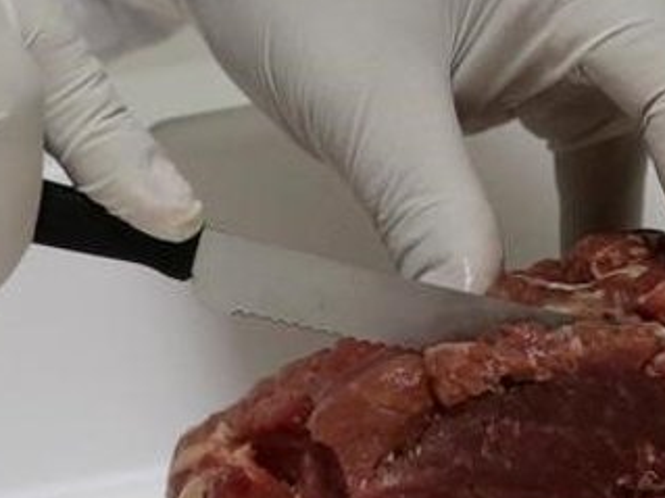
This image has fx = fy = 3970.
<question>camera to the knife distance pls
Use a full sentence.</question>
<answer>From the viewpoint of this photo, the knife is 990 millimetres away.</answer>
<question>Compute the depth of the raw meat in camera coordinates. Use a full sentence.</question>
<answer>The picture puts the raw meat at a depth of 973 millimetres.</answer>
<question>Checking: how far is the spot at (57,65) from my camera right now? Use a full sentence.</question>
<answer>The picture puts the spot at (57,65) at a depth of 1001 millimetres.</answer>
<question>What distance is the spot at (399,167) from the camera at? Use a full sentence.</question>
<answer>The picture puts the spot at (399,167) at a depth of 1019 millimetres.</answer>
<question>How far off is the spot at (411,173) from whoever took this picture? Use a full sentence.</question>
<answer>The spot at (411,173) has a depth from the camera of 1015 millimetres.</answer>
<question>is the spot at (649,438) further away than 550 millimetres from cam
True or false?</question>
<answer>true</answer>
